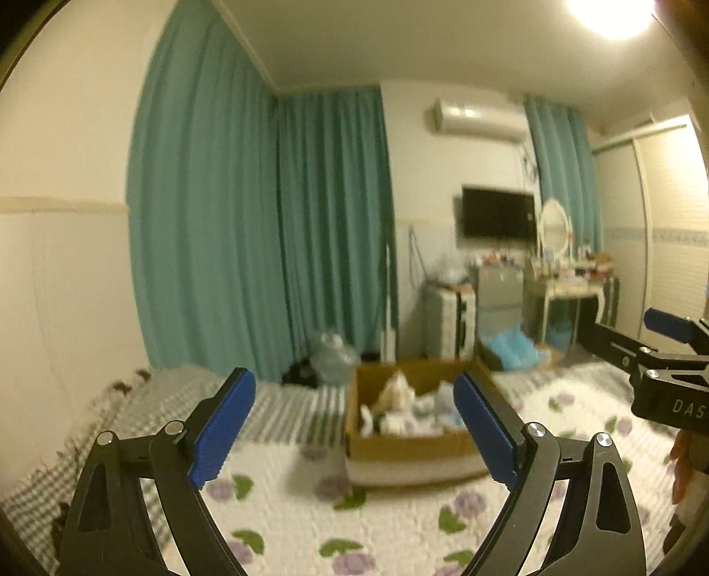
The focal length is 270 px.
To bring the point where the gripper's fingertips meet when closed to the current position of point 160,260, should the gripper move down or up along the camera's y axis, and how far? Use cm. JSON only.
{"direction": "up", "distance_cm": 16.0}

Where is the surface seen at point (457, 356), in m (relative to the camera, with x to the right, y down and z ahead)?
(0.750, 0.415, 1.789)

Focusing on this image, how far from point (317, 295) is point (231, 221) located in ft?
3.450

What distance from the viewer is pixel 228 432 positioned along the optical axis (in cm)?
8.2

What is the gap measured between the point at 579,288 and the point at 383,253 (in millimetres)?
1678

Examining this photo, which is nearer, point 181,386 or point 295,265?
point 181,386

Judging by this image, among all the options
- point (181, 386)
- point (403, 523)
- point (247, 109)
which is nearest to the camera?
point (403, 523)

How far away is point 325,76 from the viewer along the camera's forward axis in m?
1.749

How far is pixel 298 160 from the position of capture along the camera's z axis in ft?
6.651

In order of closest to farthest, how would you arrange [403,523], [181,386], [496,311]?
[403,523] → [181,386] → [496,311]

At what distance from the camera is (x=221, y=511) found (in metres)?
0.246

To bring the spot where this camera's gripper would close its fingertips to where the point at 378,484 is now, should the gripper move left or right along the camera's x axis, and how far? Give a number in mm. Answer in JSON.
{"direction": "right", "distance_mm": 34}

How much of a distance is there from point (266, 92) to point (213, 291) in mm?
1696

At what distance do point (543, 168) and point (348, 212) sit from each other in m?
1.861

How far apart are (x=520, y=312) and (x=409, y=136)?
1638mm

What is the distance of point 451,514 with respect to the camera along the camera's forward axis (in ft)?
0.820

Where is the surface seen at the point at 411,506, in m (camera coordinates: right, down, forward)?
(0.080, 0.276, 0.276)

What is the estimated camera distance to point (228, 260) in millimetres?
1264

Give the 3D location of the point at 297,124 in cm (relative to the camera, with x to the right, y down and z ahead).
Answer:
(-45.4, -145.9, 194.3)

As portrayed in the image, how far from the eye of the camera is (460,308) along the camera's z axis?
1.727m

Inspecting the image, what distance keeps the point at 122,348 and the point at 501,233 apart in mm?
2420

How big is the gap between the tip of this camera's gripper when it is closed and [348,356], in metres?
1.475

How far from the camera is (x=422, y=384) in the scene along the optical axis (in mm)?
440

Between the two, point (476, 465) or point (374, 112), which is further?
point (374, 112)

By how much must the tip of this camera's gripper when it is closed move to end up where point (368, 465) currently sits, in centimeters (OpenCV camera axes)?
(2.0, 16.0, 14.1)

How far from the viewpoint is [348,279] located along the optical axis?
217.9 cm

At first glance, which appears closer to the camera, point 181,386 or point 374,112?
point 181,386
